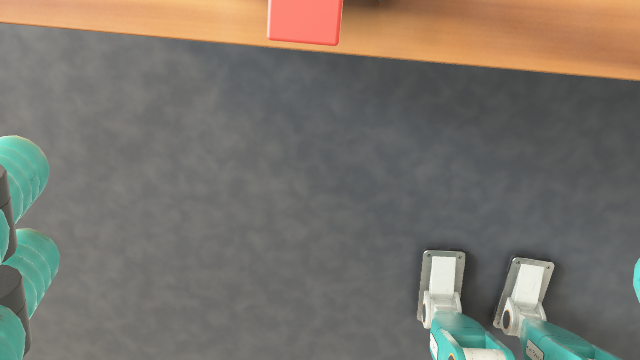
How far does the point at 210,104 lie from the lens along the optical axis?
1.209 meters

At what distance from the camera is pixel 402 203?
1271 millimetres

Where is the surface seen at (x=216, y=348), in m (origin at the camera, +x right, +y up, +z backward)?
(-0.270, -0.440, -1.451)

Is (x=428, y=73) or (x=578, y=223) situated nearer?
(x=428, y=73)

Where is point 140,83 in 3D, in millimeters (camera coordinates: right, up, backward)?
(-387, 208, -1200)

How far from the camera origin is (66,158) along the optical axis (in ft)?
4.180

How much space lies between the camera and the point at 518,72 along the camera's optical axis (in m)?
1.148

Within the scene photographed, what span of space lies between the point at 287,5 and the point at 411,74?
3.088ft

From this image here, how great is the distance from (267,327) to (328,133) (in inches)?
21.25

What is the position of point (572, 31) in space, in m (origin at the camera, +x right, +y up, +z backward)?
(0.159, 0.094, -0.351)

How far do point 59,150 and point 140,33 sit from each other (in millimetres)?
1020

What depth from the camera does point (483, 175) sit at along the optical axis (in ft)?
4.053

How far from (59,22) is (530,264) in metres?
1.168

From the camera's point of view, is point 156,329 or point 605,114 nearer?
point 605,114

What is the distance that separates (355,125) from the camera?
120.9 cm

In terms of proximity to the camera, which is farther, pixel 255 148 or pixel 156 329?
pixel 156 329

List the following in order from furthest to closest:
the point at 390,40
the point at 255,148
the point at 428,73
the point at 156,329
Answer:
the point at 156,329
the point at 255,148
the point at 428,73
the point at 390,40

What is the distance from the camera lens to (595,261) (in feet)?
4.262

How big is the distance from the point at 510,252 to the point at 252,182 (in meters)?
0.623

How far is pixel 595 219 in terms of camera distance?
1.260 metres

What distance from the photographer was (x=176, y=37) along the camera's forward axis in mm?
366

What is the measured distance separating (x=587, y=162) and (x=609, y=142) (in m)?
0.060

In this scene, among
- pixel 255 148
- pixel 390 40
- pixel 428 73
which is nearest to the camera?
pixel 390 40
